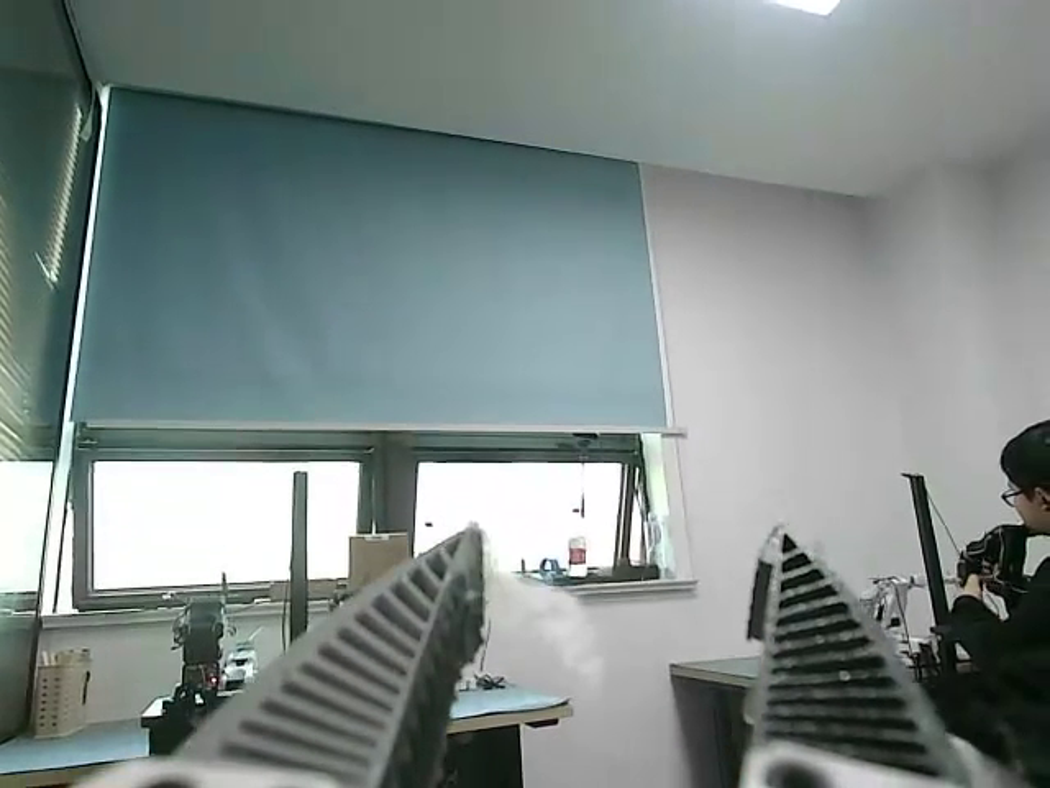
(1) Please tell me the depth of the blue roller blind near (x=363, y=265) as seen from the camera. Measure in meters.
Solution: 1.931 m
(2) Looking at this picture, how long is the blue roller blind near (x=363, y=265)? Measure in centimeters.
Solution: 146.4 cm
